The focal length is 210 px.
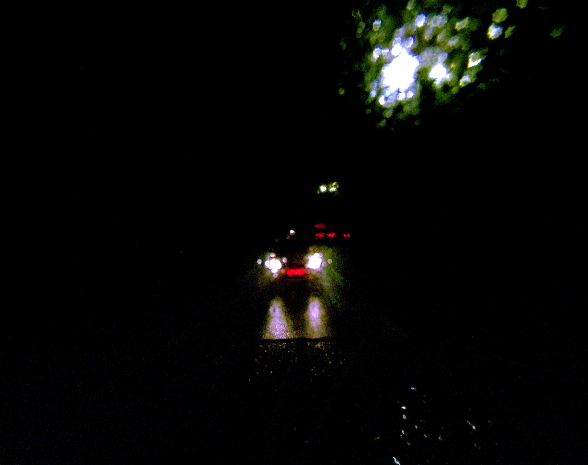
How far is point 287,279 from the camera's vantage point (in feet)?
19.1

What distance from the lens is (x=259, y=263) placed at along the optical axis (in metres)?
12.2

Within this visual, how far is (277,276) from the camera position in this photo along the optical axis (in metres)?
5.90

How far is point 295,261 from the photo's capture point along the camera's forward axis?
19.5 feet

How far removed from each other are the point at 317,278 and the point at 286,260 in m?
1.05

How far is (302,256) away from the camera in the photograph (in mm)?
5953

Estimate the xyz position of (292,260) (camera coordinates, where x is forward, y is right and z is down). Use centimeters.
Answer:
(600, -6, 75)

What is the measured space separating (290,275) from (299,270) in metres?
0.31

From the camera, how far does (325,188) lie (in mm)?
40629

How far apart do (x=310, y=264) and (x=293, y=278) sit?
2.31ft

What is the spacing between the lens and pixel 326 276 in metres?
7.92

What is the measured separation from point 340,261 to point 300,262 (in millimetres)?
5953

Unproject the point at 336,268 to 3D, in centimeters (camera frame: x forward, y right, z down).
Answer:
(928, 185, 153)

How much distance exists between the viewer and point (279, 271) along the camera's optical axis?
6.12 m

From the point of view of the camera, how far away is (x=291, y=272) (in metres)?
5.84

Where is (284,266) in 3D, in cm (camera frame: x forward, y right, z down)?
(603, -31, 92)
